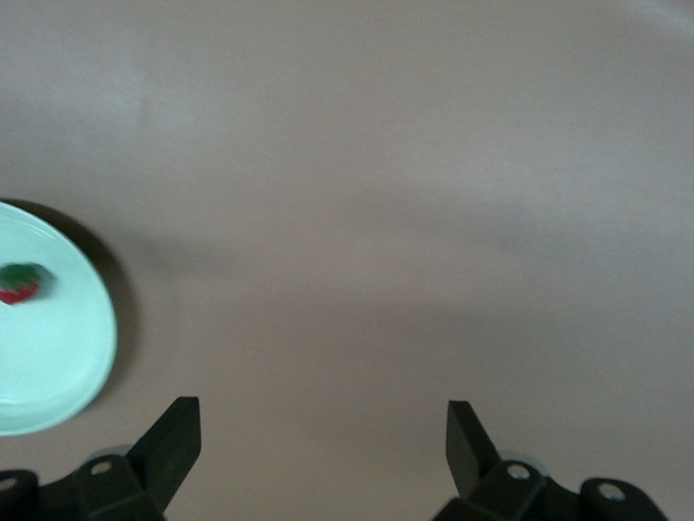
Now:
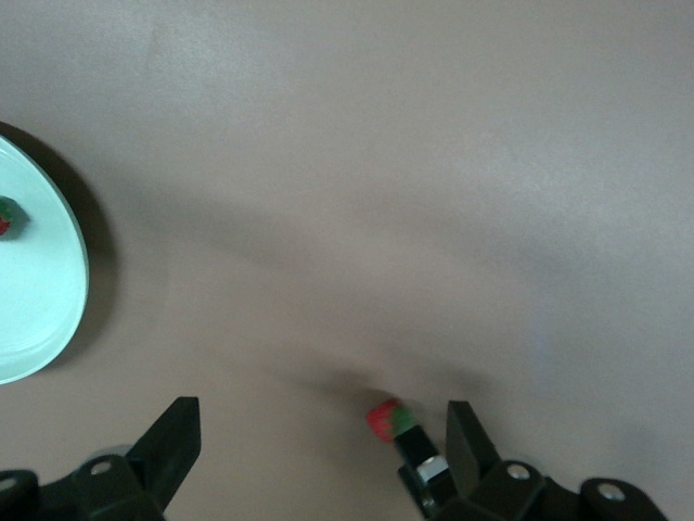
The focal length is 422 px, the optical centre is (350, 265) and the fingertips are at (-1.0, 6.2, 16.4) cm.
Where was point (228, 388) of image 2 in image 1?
[247, 398]
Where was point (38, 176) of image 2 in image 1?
[59, 239]
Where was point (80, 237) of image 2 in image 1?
[103, 286]
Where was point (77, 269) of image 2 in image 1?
[103, 315]
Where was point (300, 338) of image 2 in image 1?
[308, 343]
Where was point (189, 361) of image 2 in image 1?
[210, 381]
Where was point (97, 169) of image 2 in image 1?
[107, 226]
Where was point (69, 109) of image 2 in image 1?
[78, 179]
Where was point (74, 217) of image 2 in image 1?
[96, 270]
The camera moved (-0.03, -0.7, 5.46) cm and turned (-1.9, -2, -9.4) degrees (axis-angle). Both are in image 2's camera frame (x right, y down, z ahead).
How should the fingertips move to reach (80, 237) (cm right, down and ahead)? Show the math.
Match in image 1: (103, 286)
Lens distortion: small
Without the rotation = (103, 286) rotated by (1.9, 2, 9.4) degrees = (123, 233)
Shift in x = 123 − 80 = 43 px
Pixels from centre = 123 − 350 = -227 px
Depth = (focal length × move right − pixels from centre × move ahead) / shift = (422 × (-0.03) − (-227) × 5.46) / 43 = (-12.66 − (-1239.42)) / 43 = 1226.76 / 43 = 28.5 cm
Right of the camera ≈ -18.4 cm
Down from the camera ≈ -1.9 cm
Offset = (right, down, depth) − fingertips = (-18.4, -1.9, 28.5) − (-1.0, 6.2, 16.4) = (-17.4, -8.1, 12.1) cm
If I closed now, would that point be between the fingertips? no
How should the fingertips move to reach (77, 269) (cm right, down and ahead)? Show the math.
Match in image 1: (103, 315)
Lens distortion: small
Without the rotation = (103, 315) rotated by (1.9, 2, 9.4) degrees = (119, 261)
Shift in x = 119 − 77 = 42 px
Pixels from centre = 119 − 350 = -231 px
Depth = (focal length × move right − pixels from centre × move ahead) / shift = (422 × (-0.03) − (-231) × 5.46) / 42 = (-12.66 − (-1261.26)) / 42 = 1248.6 / 42 = 29.7 cm
Right of the camera ≈ -19.4 cm
Down from the camera ≈ 0.3 cm
Offset = (right, down, depth) − fingertips = (-19.4, 0.3, 29.7) − (-1.0, 6.2, 16.4) = (-18.4, -5.9, 13.3) cm
If I closed now, would that point be between the fingertips? no
